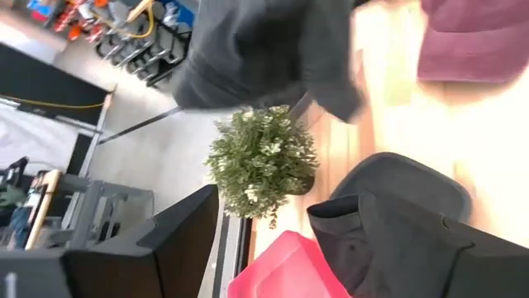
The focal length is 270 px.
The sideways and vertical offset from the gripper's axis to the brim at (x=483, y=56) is 29.4 cm to the right and 5.4 cm up.
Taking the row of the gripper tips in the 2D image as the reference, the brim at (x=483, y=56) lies above it.
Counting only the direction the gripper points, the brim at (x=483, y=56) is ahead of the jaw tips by 30.0 cm.
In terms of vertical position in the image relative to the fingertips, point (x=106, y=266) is further down.
